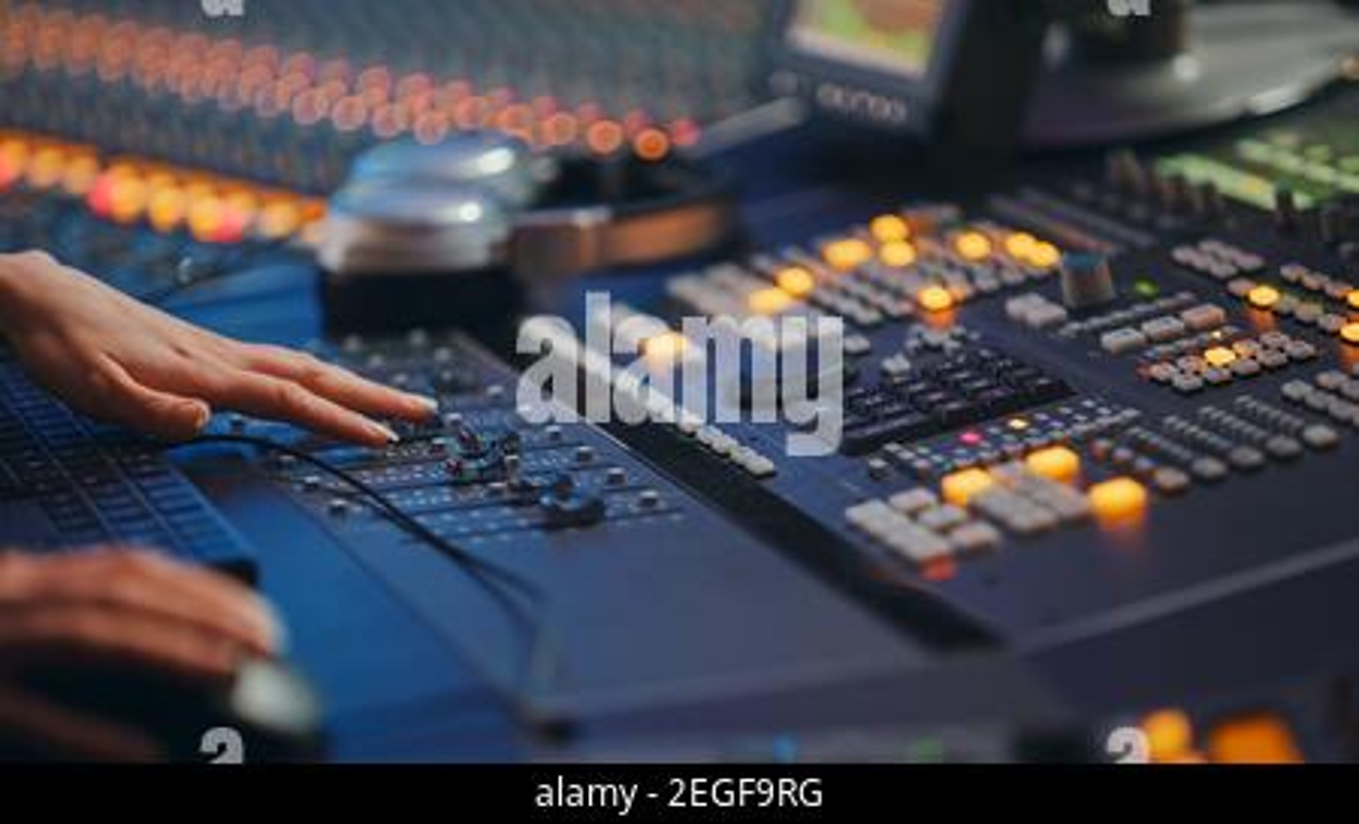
Input: Let me know the depth of the headphones. Answer in a sentence.
Output: From the lens, the headphones is about 4.8 ft away.
Input: Work out how far the spot at (798,170) is from the spot at (596,236). Answer in a sentence.
Output: Between the spot at (798,170) and the spot at (596,236), the distance is 0.6 ft.
Input: In the actual world, the spot at (581,273) is how far from the spot at (1040,415)? Answer in a sentence.
Output: The spot at (581,273) and the spot at (1040,415) sit about 1.0 ft from each other.
Input: please estimate depth for the spot at (596,236)
Answer in a sentence.
Output: The z-distance from the camera to the spot at (596,236) is 4.8 ft.
